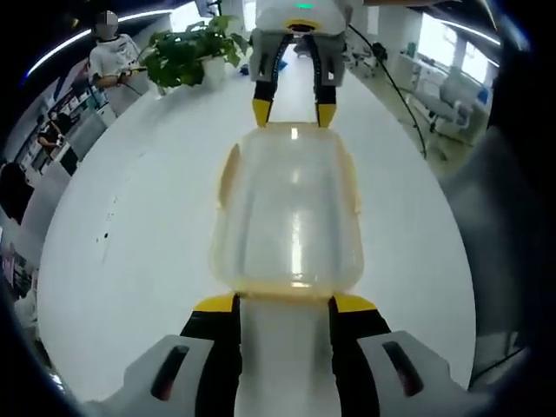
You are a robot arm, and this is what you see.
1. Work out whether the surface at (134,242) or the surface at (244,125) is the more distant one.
the surface at (244,125)
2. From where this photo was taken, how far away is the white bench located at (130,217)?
228 mm
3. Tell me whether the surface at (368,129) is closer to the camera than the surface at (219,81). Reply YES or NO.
YES
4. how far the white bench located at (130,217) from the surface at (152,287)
137 mm
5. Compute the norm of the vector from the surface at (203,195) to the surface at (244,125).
178 mm
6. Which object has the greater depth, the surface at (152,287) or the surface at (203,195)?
the surface at (203,195)
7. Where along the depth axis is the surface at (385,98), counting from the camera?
2100 mm
